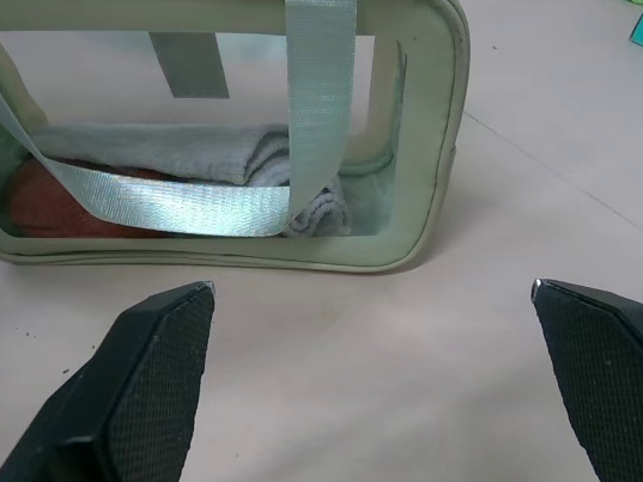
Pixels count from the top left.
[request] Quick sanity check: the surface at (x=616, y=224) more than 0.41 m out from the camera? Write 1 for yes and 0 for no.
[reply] 0
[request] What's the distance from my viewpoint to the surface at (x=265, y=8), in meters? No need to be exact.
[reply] 0.16 m.
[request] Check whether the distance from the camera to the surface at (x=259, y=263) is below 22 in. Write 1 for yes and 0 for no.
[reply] 1
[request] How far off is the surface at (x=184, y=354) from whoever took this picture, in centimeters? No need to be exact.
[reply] 8 cm.
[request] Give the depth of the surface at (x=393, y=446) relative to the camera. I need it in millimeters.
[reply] 188 mm.
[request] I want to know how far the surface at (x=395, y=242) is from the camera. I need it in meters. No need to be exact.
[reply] 0.24 m.
